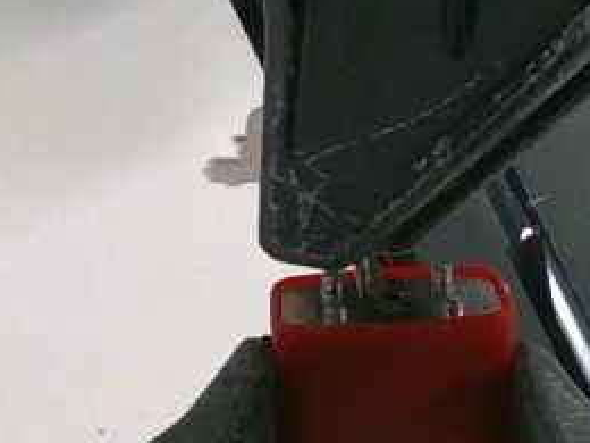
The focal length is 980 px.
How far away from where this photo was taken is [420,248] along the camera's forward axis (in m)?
0.401

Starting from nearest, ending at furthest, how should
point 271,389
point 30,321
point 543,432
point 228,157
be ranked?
1. point 543,432
2. point 271,389
3. point 30,321
4. point 228,157

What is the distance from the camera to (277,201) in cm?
12.4

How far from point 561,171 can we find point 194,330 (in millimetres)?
175

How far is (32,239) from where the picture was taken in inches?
14.54

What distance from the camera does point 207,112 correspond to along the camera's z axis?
39.5 cm

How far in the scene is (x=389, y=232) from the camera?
0.390 feet

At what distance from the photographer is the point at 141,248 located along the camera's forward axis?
37.9cm

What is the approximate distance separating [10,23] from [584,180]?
0.806 feet

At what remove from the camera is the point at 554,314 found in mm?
414

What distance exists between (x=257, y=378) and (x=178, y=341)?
9.91 inches

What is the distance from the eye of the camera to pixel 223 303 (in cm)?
38.3

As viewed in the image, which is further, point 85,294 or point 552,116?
point 85,294

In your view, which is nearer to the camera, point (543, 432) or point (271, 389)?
point (543, 432)

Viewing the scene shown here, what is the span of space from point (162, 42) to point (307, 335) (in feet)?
0.931

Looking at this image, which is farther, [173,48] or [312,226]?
[173,48]

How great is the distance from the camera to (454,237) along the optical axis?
16.05 inches

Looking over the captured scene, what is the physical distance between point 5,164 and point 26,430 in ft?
0.315

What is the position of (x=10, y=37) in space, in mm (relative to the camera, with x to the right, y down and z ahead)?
(-104, -68, 381)

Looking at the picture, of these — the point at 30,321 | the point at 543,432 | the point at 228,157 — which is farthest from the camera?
the point at 228,157

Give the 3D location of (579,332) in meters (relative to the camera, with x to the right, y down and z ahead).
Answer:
(0.125, 0.049, 0.415)

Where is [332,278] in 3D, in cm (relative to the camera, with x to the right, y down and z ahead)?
(0.6, 0.8, 13.7)

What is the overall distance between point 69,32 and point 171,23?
1.54 inches
